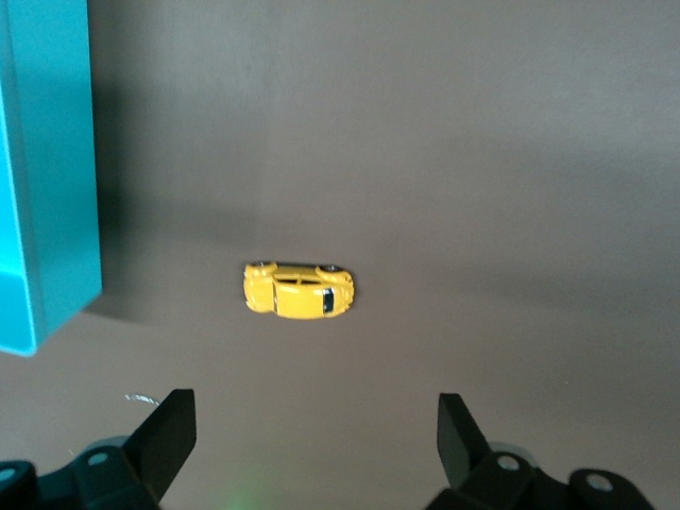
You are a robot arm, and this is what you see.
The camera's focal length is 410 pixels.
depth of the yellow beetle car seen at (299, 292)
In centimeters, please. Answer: ~37.6 cm
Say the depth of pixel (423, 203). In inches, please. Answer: ~14.4 in
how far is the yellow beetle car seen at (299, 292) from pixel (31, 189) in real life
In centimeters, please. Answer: ~22.6 cm
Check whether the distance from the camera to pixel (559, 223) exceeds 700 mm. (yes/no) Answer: No
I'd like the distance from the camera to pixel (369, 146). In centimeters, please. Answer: ~35.3 cm
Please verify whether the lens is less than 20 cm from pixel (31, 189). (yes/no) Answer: No
